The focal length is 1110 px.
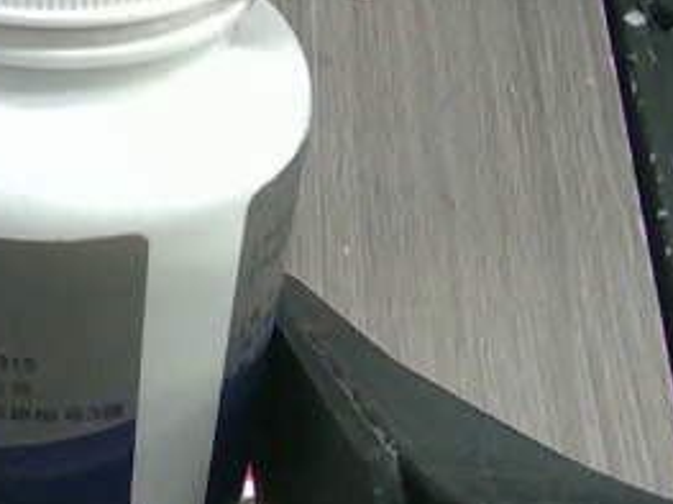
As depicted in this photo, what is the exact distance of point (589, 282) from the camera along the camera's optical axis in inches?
16.60

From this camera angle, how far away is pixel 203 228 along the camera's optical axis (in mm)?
95

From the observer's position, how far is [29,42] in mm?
82

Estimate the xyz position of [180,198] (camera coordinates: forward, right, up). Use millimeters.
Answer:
(92, -13, 4)

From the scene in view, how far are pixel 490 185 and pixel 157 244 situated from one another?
34.5cm

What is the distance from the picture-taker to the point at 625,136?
0.448 meters

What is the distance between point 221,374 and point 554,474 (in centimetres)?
3.6

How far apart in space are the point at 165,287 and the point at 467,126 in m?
0.350

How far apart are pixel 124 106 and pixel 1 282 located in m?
0.018

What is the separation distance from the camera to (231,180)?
9.5 centimetres

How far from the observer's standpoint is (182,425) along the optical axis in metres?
0.112

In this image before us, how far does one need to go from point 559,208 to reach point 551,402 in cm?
7.3

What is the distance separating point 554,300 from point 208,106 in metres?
0.335

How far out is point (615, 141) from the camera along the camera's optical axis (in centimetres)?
44.6

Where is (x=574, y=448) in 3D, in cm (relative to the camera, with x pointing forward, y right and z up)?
(39.7, 7.4, -6.3)

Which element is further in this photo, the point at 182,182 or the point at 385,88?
the point at 385,88

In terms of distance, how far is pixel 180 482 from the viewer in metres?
0.119

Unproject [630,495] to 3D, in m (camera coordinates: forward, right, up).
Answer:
(0.082, 0.019, -0.016)

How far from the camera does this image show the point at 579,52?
460 mm
